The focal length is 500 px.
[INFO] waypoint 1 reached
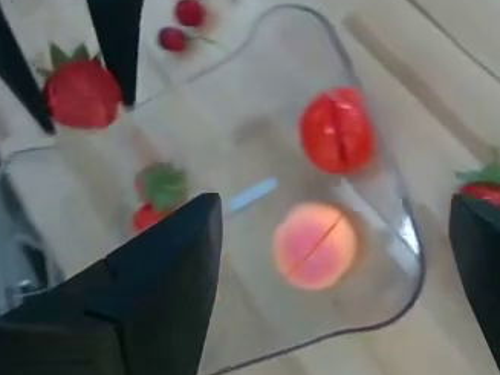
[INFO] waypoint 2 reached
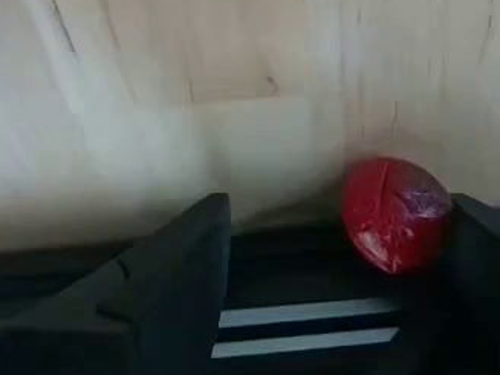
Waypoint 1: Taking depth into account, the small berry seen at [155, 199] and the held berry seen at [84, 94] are 18.7 centimetres apart.
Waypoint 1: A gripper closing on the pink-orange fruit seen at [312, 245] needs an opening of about 5.3 centimetres.
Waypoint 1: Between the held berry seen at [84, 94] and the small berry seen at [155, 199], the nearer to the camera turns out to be the held berry.
